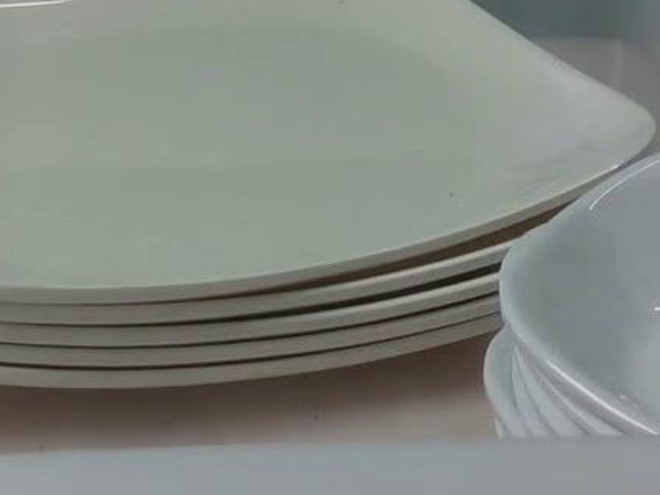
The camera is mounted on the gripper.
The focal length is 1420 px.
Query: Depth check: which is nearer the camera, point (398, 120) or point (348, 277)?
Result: Point (348, 277).
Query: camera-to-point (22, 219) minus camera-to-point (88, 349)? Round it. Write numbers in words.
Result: Six centimetres.
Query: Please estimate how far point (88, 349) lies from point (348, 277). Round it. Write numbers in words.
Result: Seven centimetres.
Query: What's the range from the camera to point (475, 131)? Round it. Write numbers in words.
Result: Forty-six centimetres.
